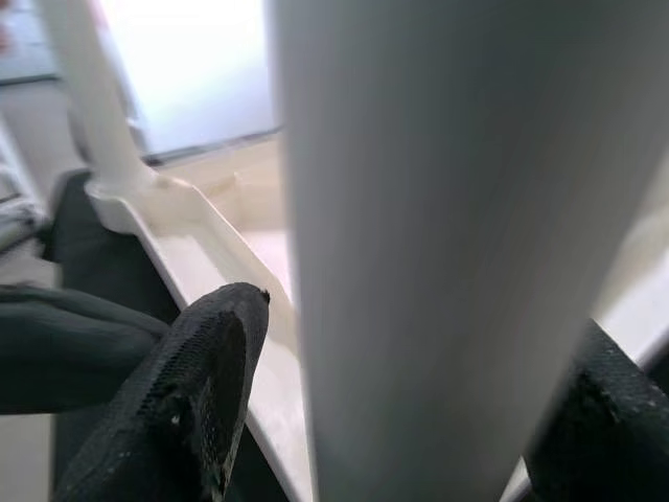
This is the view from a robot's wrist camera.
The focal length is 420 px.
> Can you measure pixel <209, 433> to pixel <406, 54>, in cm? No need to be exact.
6 centimeters
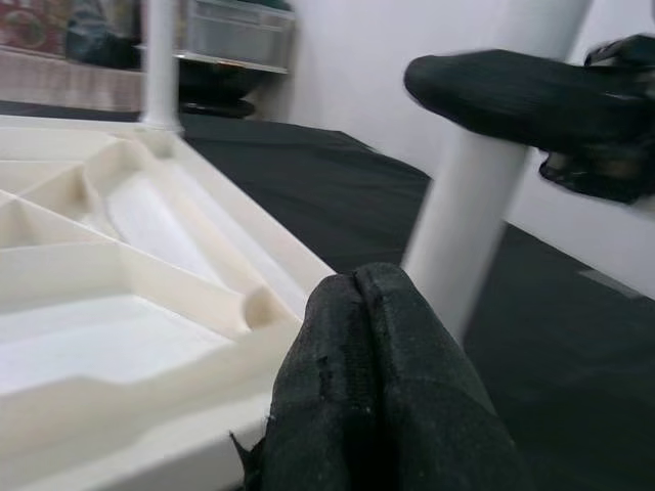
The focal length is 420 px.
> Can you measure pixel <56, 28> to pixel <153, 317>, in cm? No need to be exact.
126 centimeters
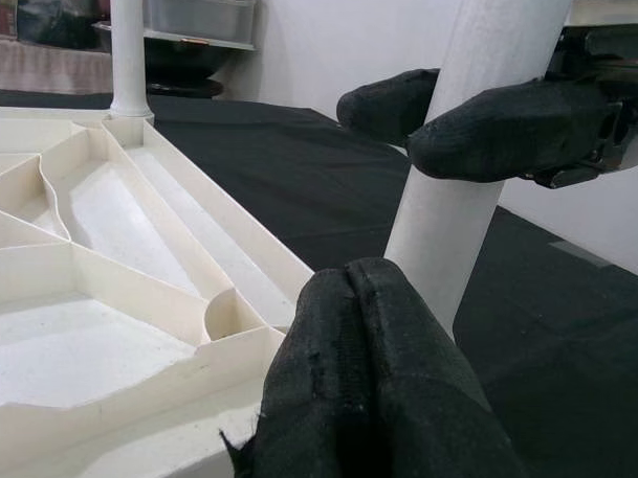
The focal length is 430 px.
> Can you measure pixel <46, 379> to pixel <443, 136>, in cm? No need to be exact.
20 centimeters
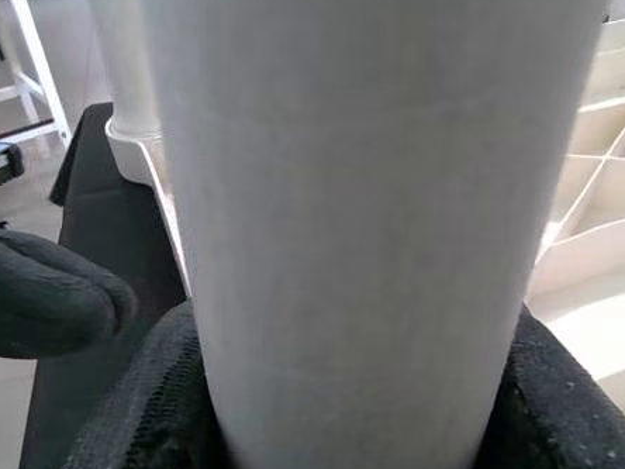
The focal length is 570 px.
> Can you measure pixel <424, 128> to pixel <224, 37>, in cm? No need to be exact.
2 centimeters
